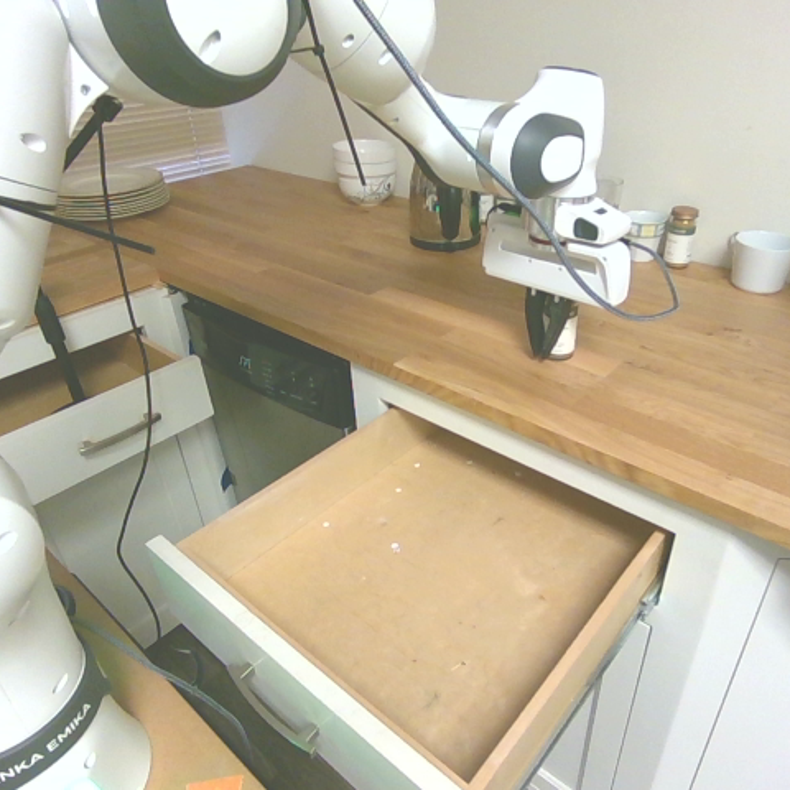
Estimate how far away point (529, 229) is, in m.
0.760
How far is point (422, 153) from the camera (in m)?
0.699
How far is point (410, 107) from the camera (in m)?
0.645
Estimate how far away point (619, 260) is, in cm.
72.9
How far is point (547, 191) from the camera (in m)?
0.665
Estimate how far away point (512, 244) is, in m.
0.816
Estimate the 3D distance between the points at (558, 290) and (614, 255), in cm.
9.0
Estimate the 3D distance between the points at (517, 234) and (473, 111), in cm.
17.6
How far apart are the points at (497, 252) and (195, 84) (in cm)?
54.1
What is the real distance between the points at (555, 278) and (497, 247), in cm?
9.4
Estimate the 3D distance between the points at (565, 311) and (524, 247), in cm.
9.7
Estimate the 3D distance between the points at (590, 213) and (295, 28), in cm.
44.5
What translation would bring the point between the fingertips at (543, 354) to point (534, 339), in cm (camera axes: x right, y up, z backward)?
-1.5, 1.9, 1.2
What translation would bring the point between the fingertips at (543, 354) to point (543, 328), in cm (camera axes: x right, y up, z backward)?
-0.2, 3.5, 1.1
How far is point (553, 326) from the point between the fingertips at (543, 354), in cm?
5.4
